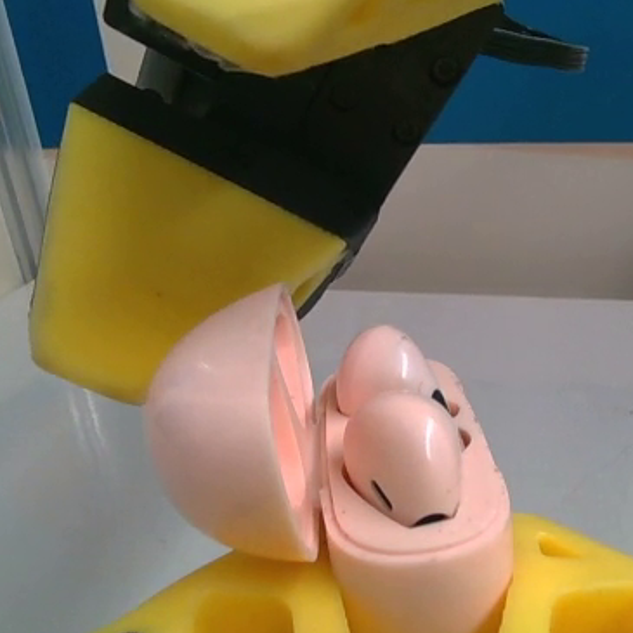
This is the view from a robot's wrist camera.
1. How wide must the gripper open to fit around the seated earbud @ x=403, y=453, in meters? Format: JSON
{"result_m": 0.013}
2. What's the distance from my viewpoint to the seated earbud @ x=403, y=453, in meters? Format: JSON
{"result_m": 0.070}
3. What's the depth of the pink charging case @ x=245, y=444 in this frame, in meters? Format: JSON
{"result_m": 0.063}
